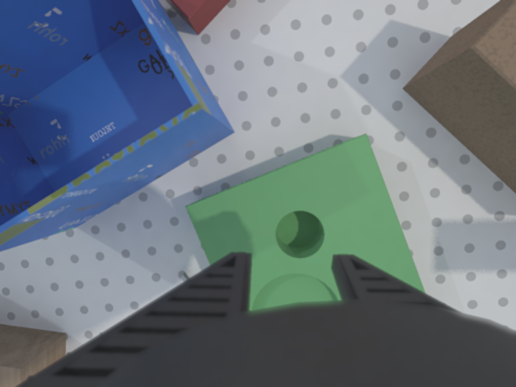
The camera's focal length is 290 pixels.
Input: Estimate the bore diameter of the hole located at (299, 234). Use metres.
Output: Around 0.026 m
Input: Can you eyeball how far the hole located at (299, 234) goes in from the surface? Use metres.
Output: Around 0.020 m
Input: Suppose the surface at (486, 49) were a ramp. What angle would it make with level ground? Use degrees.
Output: Around 0 degrees
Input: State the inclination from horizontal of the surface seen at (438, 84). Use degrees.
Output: Around 90 degrees
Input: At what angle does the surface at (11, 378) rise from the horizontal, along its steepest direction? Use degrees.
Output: Around 0 degrees
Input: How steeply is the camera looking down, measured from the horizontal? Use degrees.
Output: Around 83 degrees
